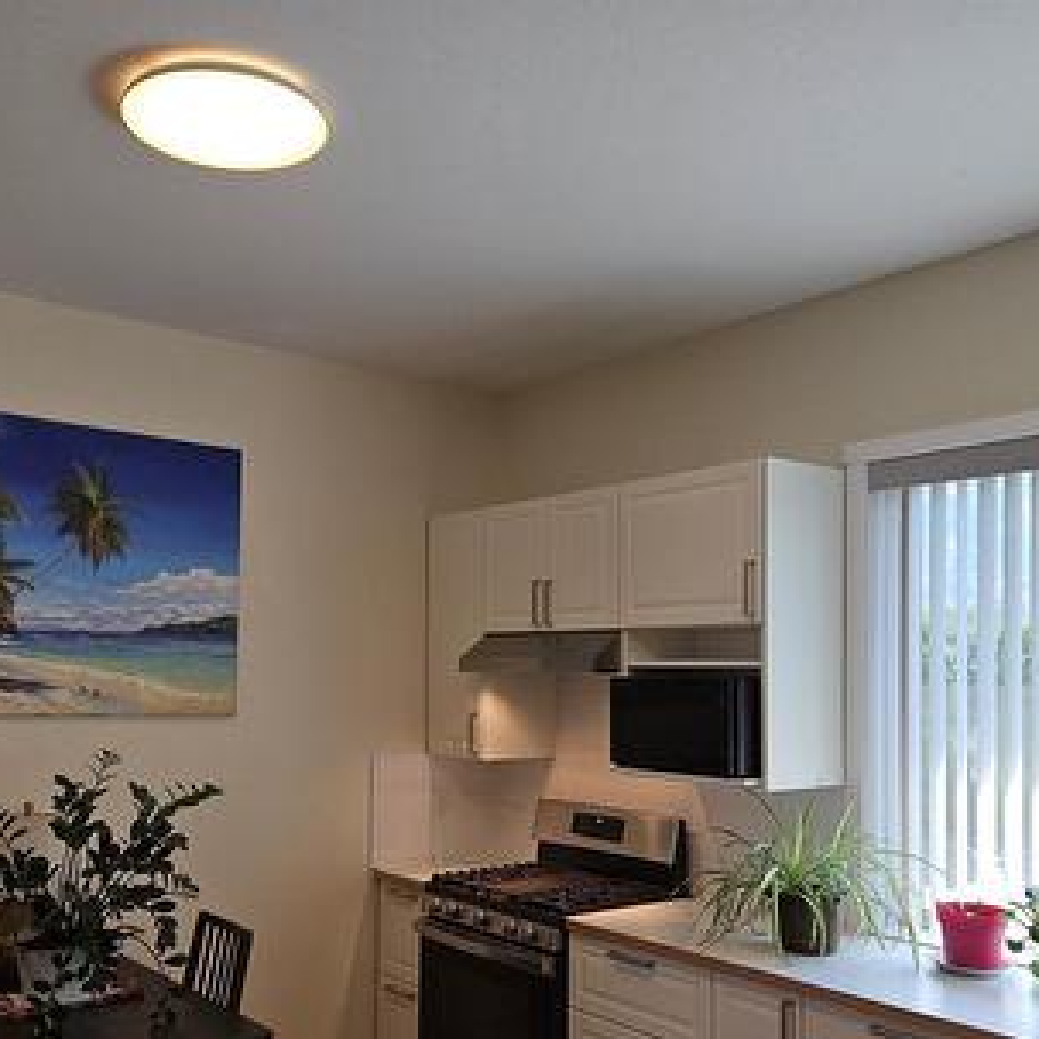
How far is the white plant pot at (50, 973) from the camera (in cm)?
289.3
